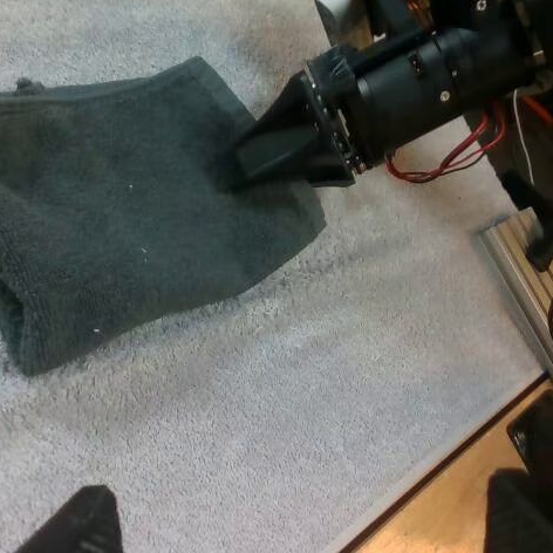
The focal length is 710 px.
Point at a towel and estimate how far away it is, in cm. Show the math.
Position in the image: (114, 202)
Edge pixels: (83, 86), (173, 312)
Apparent span = sqrt((173 - 83)^2 + (312 - 86)^2) = 243 px
True span: about 13.3 cm
Distance = focal length * true span / apparent span = 710 * 13.3 / 243 = 38.9 cm
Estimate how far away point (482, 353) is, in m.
0.54
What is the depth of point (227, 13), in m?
0.49
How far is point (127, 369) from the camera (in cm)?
36.0
